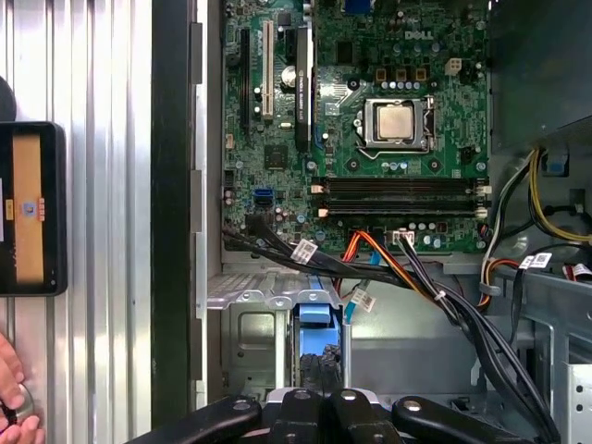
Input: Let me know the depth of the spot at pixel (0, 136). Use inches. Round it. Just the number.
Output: 14
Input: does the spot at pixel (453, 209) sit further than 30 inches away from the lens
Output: Nope.
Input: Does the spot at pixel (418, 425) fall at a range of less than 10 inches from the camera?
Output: Yep.
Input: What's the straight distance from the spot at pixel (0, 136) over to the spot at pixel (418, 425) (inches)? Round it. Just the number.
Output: 17
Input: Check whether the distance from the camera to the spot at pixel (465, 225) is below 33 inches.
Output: Yep.
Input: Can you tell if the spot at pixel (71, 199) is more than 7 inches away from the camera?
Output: Yep.
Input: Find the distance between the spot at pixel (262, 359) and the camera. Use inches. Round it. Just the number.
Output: 14
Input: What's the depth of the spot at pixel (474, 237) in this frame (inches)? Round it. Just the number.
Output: 13
